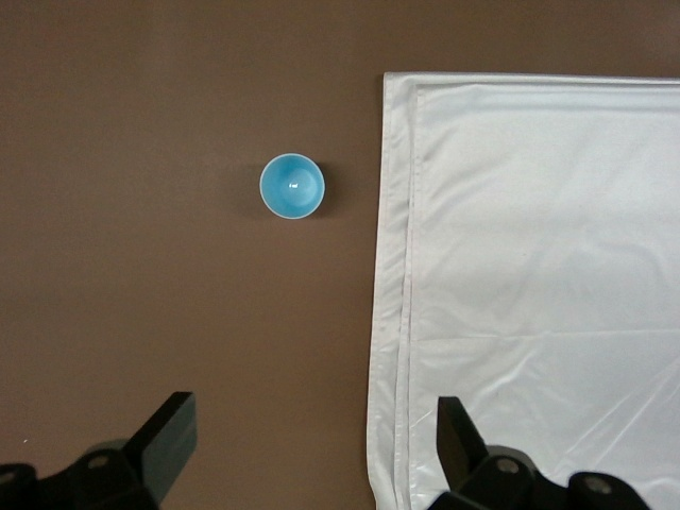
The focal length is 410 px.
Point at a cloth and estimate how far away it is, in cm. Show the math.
Position in the image: (527, 302)
Opposite edges: (523, 75), (523, 449)
Size in pixels = 449 − 75 = 374 px
Real size ≈ 54.8 cm
Distance from the camera = focal length × real size ÷ size in pixels = 410 × 54.8 ÷ 374 = 60.1 cm
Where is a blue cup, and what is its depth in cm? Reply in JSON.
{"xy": [291, 180], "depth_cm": 56.7}
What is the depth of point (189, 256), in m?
0.582
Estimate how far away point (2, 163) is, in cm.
55.9
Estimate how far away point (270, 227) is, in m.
0.578
